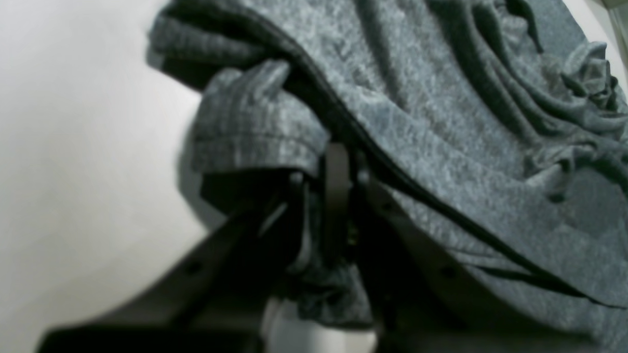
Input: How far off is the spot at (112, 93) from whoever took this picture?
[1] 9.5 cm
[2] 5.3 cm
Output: [1] 9.5 cm
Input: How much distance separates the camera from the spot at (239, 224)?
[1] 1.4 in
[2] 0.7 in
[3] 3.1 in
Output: [3] 3.1 in
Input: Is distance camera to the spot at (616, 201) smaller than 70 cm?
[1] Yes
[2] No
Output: [1] Yes
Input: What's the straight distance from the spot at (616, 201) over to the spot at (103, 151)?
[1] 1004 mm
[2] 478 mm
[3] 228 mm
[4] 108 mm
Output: [2] 478 mm
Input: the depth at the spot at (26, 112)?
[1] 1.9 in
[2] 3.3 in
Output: [2] 3.3 in
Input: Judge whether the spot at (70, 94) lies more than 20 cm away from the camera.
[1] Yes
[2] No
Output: [2] No
